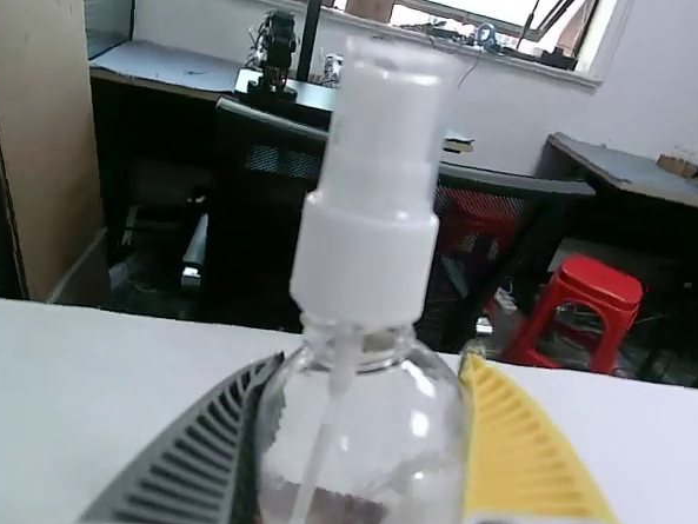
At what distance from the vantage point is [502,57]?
200.6 cm

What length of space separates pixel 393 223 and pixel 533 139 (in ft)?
7.45

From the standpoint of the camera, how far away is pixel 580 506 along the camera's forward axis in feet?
0.26

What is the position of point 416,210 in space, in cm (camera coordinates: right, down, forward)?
(1.0, -0.8, 8.2)

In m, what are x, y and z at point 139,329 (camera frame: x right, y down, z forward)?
(-0.164, 0.053, 0.416)

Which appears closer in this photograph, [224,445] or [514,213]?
[224,445]

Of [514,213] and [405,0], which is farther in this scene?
[405,0]

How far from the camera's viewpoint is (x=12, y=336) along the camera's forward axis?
1.228 ft

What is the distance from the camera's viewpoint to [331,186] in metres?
0.08

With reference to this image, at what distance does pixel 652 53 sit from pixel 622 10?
226 mm

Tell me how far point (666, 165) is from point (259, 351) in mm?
2131

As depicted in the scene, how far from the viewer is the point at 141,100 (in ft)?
4.87

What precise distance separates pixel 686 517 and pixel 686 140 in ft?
7.25

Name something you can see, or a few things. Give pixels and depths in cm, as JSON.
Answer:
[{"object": "spray bottle", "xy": [357, 432], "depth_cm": 9.1}]

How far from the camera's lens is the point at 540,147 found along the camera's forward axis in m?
2.19

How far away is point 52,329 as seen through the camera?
39.0 cm

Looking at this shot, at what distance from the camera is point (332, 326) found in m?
0.09

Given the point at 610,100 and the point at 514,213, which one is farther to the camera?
the point at 610,100
